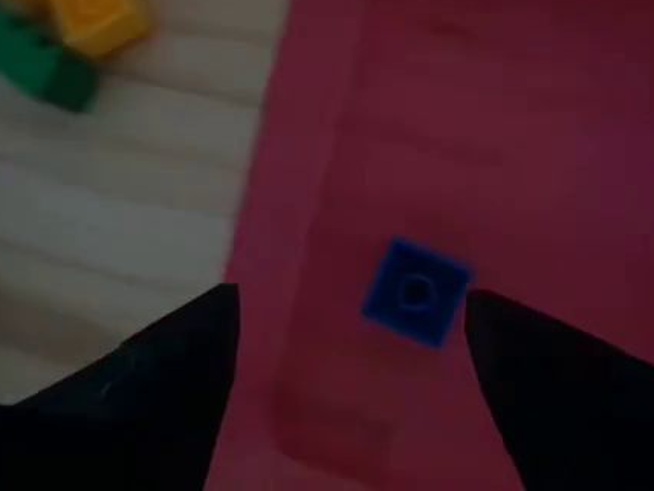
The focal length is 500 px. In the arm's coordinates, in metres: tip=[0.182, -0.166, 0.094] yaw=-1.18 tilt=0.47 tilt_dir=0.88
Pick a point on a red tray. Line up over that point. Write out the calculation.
Red tray: pixel (552, 123)
Going straight down, the gripper lands at: (391, 279)
Gap right in the picture ~ 0.064 m
Gap up in the picture ~ 0.062 m
Picture right, in the arm's axes = (cos(yaw), sin(yaw)) = (cos(-1.18), sin(-1.18)) = (0.381, -0.925)
Picture up, in the arm's axes = (-sin(yaw), cos(yaw)) = (0.925, 0.381)
Move = gap right * picture right + gap up * picture up = 0.064 * (0.381, -0.925) + 0.062 * (0.925, 0.381) = (0.082, -0.036) m
Goal = tip + move = (0.182, -0.166) + (0.082, -0.036) = (0.264, -0.202) m
Distance to move = sqrt(0.082**2 + (-0.036)**2) = 0.090 m
Lined up to begin with (within 0.02 m)? 0.090 >= 0.02, so no
